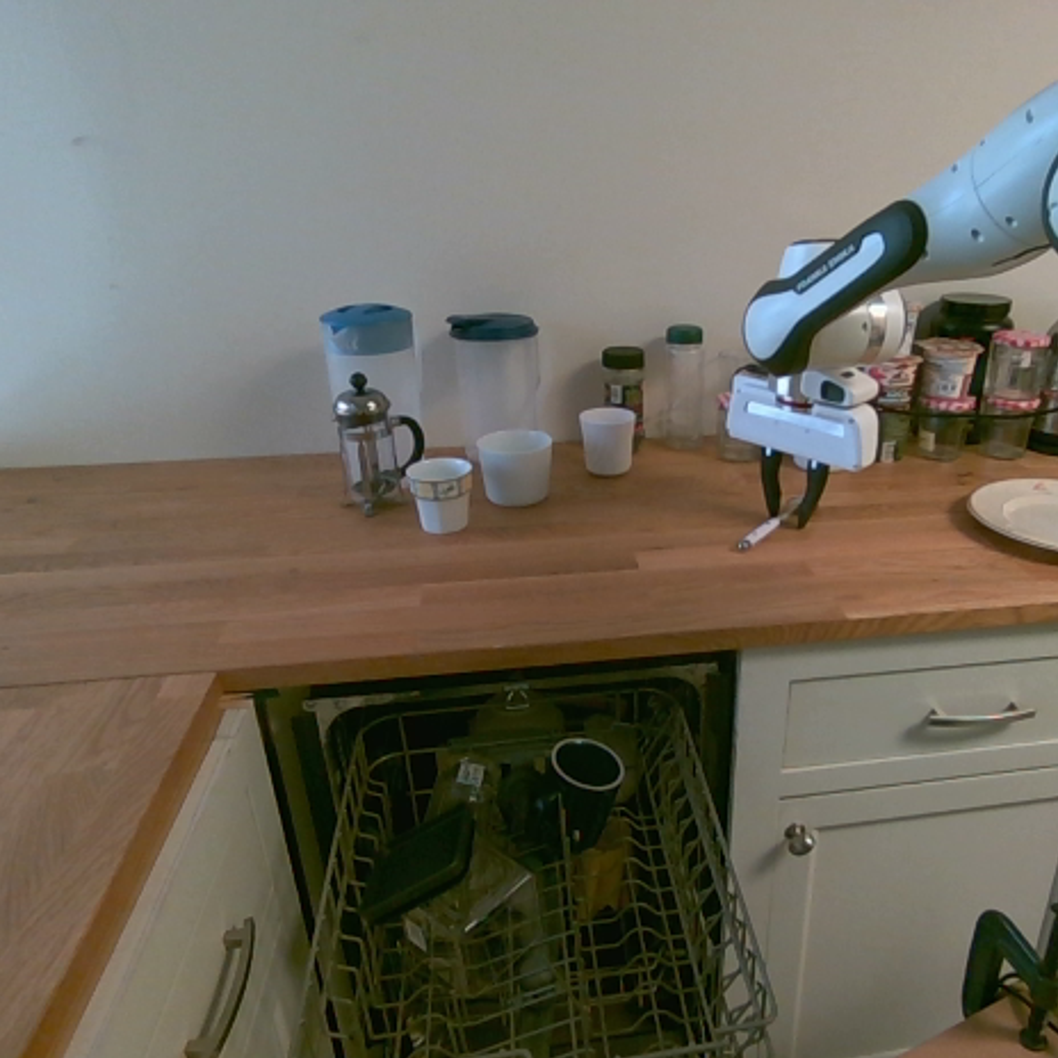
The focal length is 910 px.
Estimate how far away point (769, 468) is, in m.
1.166
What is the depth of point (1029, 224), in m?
0.724
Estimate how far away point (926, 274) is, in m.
0.802
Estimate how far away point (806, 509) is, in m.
1.146
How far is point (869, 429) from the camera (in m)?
1.062
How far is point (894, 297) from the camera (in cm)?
96.2
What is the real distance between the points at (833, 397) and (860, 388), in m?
0.033
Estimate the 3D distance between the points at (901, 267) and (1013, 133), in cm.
13.4
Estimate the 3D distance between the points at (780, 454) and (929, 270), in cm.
39.7
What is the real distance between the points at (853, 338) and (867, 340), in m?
0.019
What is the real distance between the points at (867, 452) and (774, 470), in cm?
13.6
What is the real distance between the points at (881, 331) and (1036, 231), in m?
0.238
